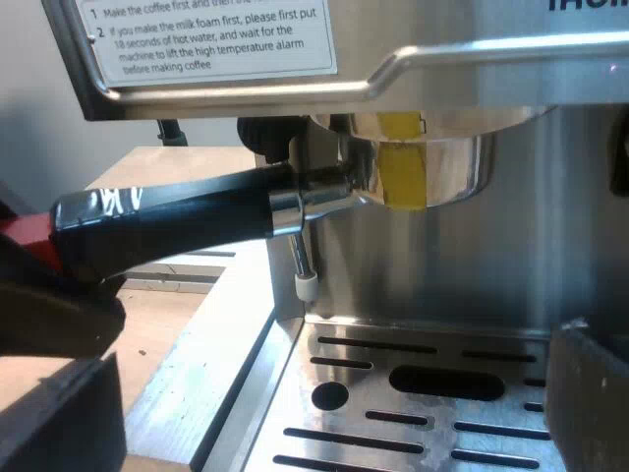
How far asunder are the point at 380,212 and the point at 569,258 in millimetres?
94

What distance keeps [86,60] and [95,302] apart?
79 millimetres

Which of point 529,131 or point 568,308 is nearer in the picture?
point 529,131

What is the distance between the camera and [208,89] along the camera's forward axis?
0.550 ft

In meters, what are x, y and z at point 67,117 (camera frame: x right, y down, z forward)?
(-0.537, -0.272, 1.269)

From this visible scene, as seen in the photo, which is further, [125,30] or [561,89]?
[125,30]

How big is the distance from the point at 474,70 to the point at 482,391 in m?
0.19

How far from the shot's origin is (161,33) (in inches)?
6.40

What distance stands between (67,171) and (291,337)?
3.799 feet

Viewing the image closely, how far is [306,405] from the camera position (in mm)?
299

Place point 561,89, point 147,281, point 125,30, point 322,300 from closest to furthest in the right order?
point 561,89, point 125,30, point 322,300, point 147,281

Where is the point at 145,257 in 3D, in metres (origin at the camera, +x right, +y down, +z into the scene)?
(-0.062, 0.004, 0.209)

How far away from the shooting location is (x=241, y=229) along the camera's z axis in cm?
21.9

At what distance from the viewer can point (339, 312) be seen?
351mm

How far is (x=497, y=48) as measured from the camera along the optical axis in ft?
0.47

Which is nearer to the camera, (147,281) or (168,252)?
(168,252)

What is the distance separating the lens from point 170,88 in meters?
0.17

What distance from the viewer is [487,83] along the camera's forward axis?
0.485 ft

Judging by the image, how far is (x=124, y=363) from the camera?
43.1 cm

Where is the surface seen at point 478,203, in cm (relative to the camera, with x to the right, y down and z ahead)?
(7.5, -2.1, 29.1)

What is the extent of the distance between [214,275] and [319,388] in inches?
7.68

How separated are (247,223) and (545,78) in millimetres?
114

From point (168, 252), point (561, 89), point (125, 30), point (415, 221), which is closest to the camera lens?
point (561, 89)
